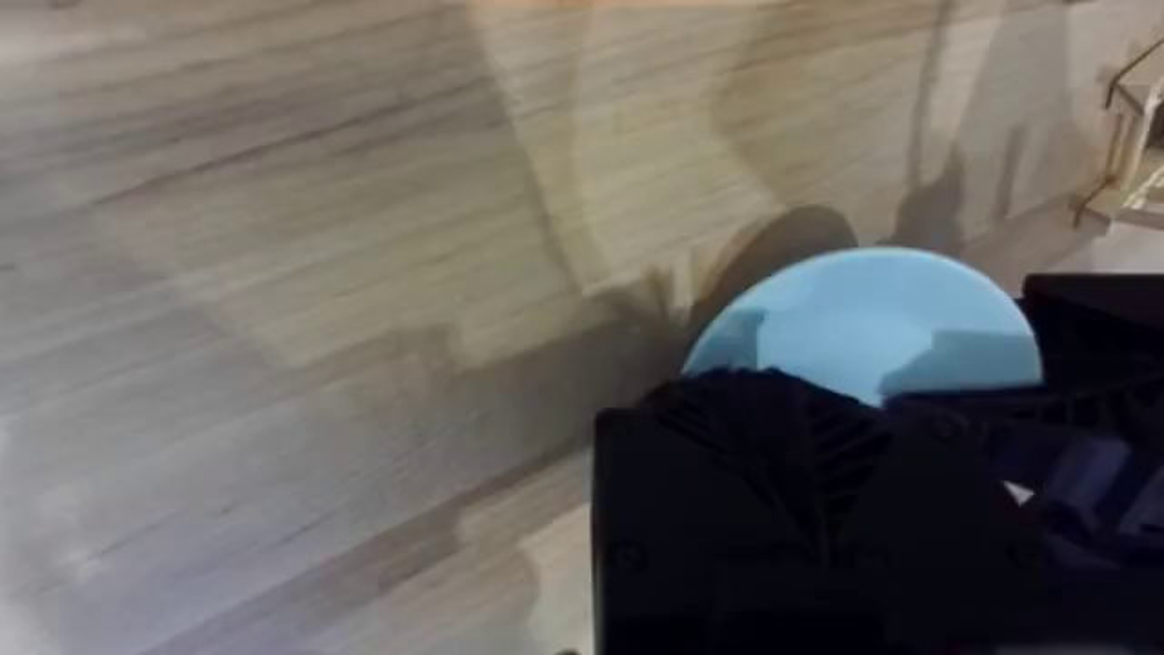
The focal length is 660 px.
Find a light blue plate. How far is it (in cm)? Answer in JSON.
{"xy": [883, 321], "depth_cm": 19.9}
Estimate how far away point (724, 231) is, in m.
0.194
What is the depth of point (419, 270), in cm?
14.1
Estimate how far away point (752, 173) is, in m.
0.191
